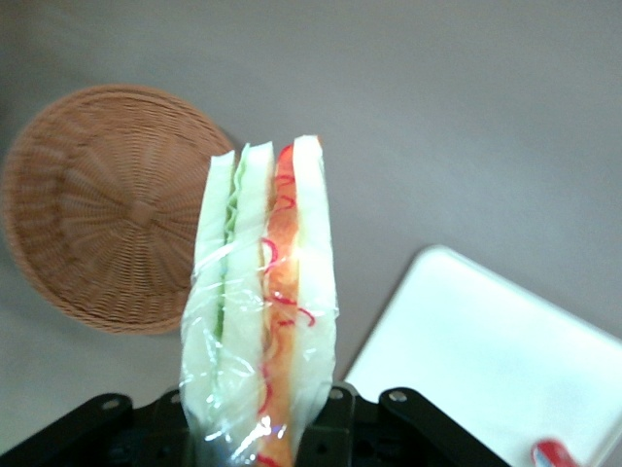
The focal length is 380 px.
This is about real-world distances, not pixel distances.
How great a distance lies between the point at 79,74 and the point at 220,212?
454 millimetres

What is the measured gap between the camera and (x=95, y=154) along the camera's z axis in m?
0.466

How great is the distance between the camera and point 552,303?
503 millimetres

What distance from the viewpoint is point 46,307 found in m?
0.512

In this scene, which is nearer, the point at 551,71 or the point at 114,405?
the point at 114,405

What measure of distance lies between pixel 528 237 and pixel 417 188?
0.529 feet

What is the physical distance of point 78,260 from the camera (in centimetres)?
48.4

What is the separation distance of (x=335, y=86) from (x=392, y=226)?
190 mm

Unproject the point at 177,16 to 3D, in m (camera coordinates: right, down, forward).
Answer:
(-0.166, -0.271, 0.456)

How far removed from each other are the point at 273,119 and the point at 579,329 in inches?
19.48

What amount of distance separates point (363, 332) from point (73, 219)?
0.405 metres

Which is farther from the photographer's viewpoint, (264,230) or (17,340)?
(17,340)

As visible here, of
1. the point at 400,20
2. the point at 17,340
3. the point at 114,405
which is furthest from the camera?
the point at 17,340

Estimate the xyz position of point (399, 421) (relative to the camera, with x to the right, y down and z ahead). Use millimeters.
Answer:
(24, 50, 103)

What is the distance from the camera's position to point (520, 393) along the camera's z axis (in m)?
0.522

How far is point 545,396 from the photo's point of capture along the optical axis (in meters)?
0.523

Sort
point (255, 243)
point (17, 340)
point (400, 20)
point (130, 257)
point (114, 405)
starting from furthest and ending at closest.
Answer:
point (17, 340), point (130, 257), point (400, 20), point (255, 243), point (114, 405)

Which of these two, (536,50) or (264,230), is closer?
(264,230)

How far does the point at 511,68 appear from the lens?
1.514 feet

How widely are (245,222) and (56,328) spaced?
0.516m

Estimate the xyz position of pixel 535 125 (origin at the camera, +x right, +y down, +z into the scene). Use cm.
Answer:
(27.8, -14.1, 47.1)

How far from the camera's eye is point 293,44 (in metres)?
0.459

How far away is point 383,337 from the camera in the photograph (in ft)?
1.679
